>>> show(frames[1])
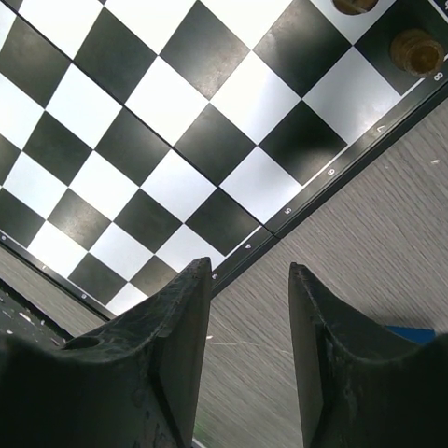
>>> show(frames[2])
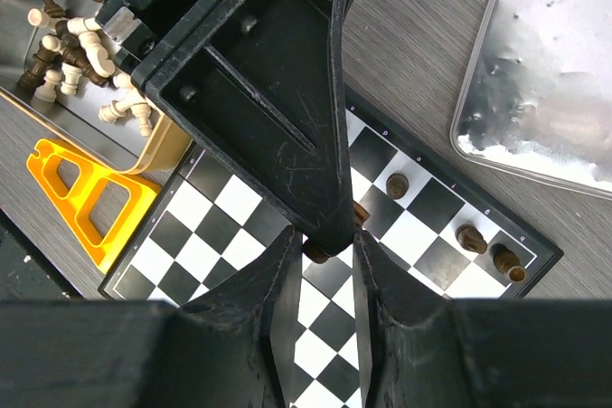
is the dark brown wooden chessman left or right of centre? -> left
